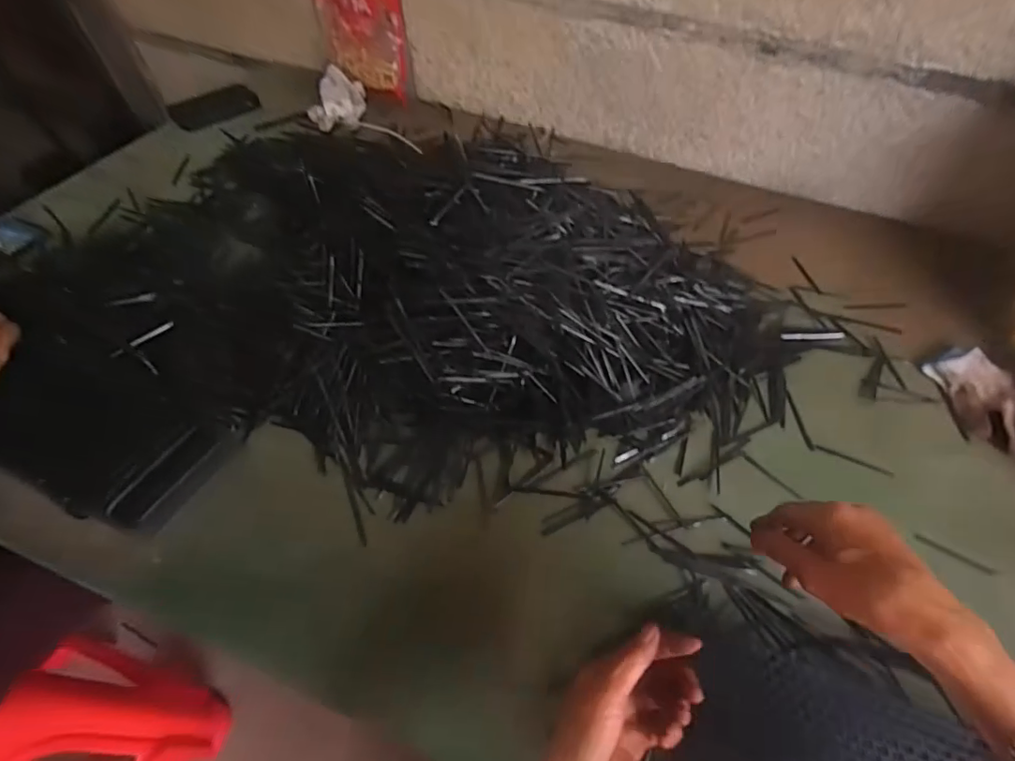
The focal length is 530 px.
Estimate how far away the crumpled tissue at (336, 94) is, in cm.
104.3
